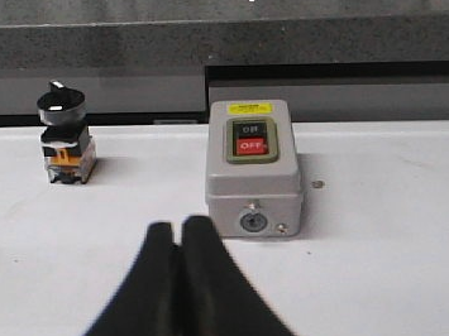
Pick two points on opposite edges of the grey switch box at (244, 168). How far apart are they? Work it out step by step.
Actual span ~ 5.6 cm
Edge pixels: (206, 168), (299, 168)
Span in the image = 299 - 206 = 93 px
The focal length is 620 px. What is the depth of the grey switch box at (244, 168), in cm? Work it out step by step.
Distance = focal length * actual span / span in the image = 620 * 5.6 / 93 = 37.3 cm
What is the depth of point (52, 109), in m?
0.440
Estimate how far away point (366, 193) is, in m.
0.427
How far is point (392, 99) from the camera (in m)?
0.513
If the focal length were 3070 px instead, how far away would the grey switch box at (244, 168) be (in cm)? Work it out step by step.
Distance = focal length * actual span / span in the image = 3070 * 5.6 / 93 = 184.9 cm
